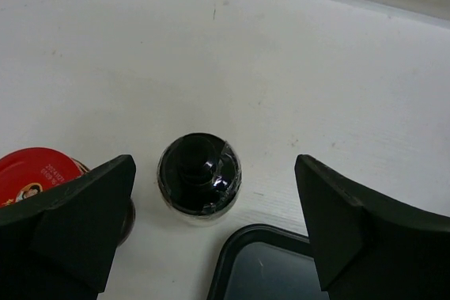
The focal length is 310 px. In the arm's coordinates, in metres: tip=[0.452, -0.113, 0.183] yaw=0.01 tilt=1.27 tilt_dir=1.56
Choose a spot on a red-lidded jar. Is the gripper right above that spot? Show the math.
Red-lidded jar: at (26, 172)
Going straight down, the gripper lands at: (211, 181)
Error right in the image ≈ -0.109 m
Error up in the image ≈ 0.002 m
Image right, in the arm's axes = (cos(yaw), sin(yaw)) = (cos(0.01), sin(0.01)) = (1.000, 0.010)
Image up, in the arm's axes = (-sin(yaw), cos(yaw)) = (-0.010, 1.000)
Move = error right · image right + error up · image up = -0.109 · (1.000, 0.010) + 0.002 · (-0.010, 1.000) = (-0.109, 0.001) m
Goal = tip + move = (0.452, -0.113) + (-0.109, 0.001) = (0.343, -0.112) m
Length of the move = √((-0.109)² + 0.001²) = 0.109 m
Lined up (within 0.02 m)? 0.109 ≥ 0.02, so no
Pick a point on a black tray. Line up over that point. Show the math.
Black tray: at (265, 270)
Going straight down, the gripper lands at: (211, 181)
Error right in the image ≈ 0.055 m
Error up in the image ≈ -0.056 m
Image right, in the arm's axes = (cos(yaw), sin(yaw)) = (cos(0.01), sin(0.01)) = (1.000, 0.010)
Image up, in the arm's axes = (-sin(yaw), cos(yaw)) = (-0.010, 1.000)
Move = error right · image right + error up · image up = 0.055 · (1.000, 0.010) + (-0.056) · (-0.010, 1.000) = (0.056, -0.055) m
Goal = tip + move = (0.452, -0.113) + (0.056, -0.055) = (0.508, -0.168) m
Length of the move = √(0.056² + (-0.055)²) = 0.078 m
Already lined up (within 0.02 m)? 0.078 ≥ 0.02, so no
